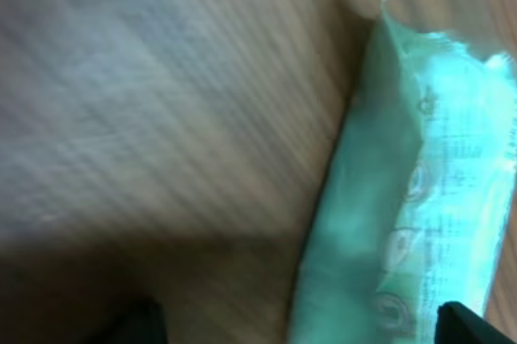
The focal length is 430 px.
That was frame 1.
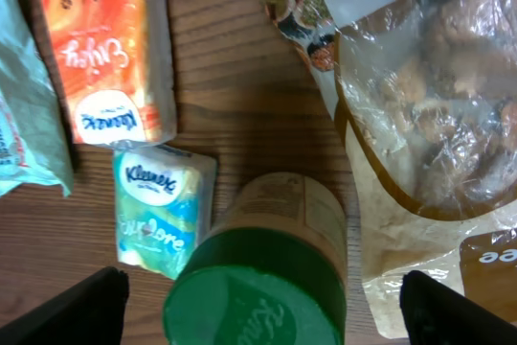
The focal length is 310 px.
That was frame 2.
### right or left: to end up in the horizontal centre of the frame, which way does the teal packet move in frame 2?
right

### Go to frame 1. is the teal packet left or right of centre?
right

